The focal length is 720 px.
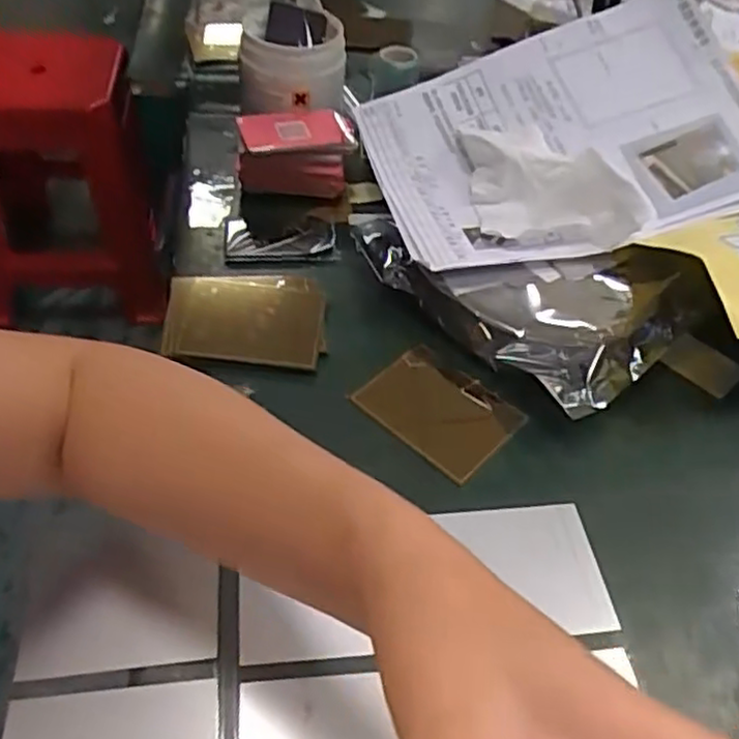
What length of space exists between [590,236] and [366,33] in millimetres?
448

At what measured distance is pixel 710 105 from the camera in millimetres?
564

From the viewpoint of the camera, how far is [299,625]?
37.4 centimetres

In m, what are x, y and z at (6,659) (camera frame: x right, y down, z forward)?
(-0.537, 0.430, 1.060)

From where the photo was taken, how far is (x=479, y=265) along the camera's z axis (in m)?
0.518

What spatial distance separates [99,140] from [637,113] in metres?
1.018

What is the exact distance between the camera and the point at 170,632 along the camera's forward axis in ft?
1.220

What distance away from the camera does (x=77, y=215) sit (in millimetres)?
1804

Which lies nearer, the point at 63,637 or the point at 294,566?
the point at 294,566

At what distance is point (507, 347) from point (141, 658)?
0.293 m

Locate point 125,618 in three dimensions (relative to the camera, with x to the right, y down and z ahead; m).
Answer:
(-0.127, 0.130, 0.374)

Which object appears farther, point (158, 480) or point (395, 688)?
point (158, 480)

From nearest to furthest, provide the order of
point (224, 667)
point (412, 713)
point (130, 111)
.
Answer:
point (412, 713), point (224, 667), point (130, 111)

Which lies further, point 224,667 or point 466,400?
point 466,400

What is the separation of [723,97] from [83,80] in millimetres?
1161

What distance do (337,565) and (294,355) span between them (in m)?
0.274

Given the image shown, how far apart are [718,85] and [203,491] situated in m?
0.529

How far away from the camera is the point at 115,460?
311mm

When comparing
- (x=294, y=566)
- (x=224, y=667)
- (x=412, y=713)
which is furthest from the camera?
(x=224, y=667)

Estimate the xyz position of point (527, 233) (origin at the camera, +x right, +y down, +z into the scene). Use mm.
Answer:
(117, -101, 530)

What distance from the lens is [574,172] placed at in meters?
0.528

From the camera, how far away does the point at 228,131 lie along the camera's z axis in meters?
0.699

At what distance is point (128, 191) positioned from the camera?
1.320 m
